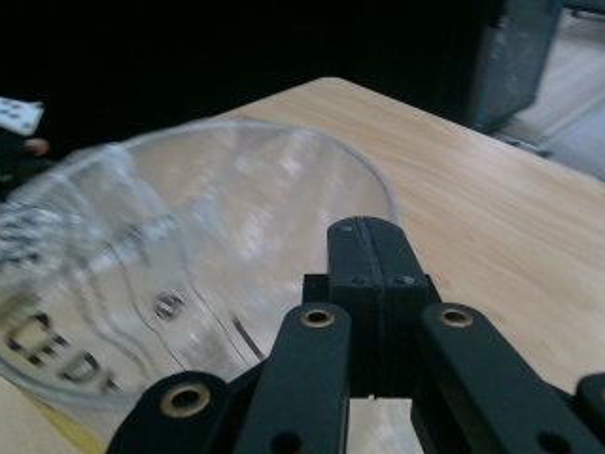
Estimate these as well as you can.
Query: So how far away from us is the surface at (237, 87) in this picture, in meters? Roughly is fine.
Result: 1.24 meters
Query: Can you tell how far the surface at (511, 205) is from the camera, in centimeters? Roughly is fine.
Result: 41 centimeters
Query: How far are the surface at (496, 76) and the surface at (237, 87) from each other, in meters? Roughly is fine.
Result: 1.00 meters
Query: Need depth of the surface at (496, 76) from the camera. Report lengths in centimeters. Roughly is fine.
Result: 153 centimeters
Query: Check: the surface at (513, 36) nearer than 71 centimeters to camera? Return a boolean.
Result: False
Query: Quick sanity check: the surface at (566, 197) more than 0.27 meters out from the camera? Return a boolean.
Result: True
